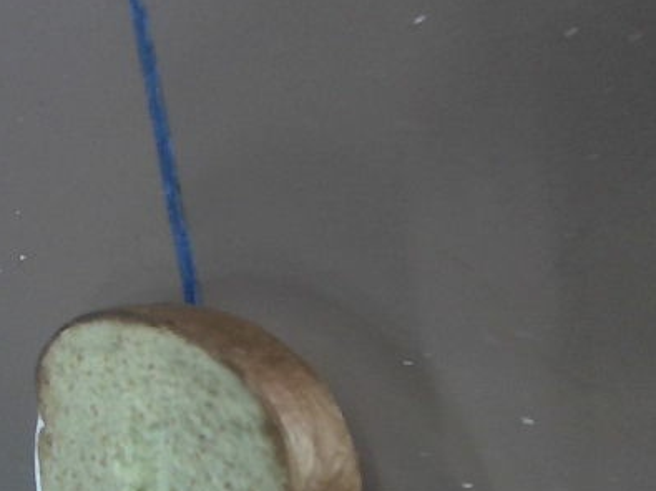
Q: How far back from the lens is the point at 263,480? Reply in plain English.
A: The point at 263,480 has a depth from the camera of 17.2 centimeters.
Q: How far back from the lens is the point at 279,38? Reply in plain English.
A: The point at 279,38 has a depth from the camera of 28.7 centimeters.
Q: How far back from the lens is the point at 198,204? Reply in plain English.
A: The point at 198,204 has a depth from the camera of 32.2 centimeters.
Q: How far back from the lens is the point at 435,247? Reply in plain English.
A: The point at 435,247 has a depth from the camera of 26.4 centimeters.
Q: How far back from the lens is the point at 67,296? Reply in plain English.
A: The point at 67,296 has a depth from the camera of 38.4 centimeters.
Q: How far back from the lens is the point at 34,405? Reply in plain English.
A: The point at 34,405 has a depth from the camera of 41.7 centimeters.
